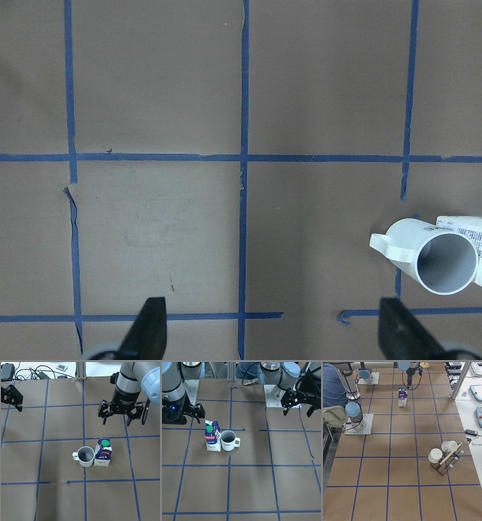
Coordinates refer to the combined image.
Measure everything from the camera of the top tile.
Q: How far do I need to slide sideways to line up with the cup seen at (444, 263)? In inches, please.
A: The horizontal offset in the image from the tool tip to the cup seen at (444, 263) is 11 inches right.
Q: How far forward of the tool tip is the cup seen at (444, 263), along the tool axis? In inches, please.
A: Moving straight along its axis, the tool tip reaches the level of the cup seen at (444, 263) after 13 inches.
